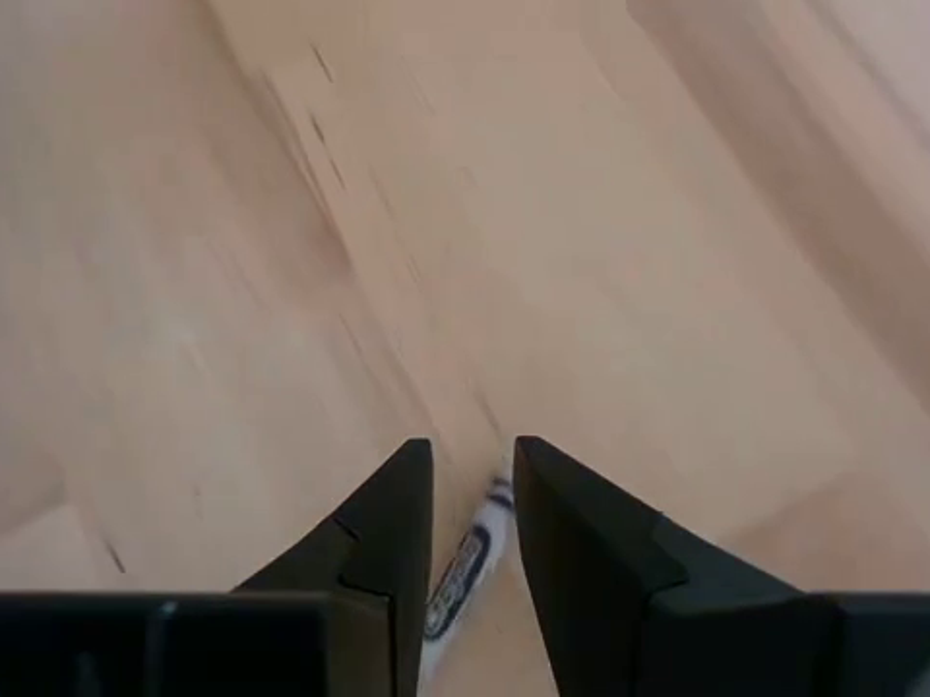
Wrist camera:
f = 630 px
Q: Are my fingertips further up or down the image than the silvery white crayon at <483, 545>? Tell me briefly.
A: The fingertips are further up in the image.
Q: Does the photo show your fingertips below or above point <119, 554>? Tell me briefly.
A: The fingertips appear above point <119, 554> in the photo.
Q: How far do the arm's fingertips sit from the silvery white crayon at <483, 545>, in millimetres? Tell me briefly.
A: 53 mm in a straight line.
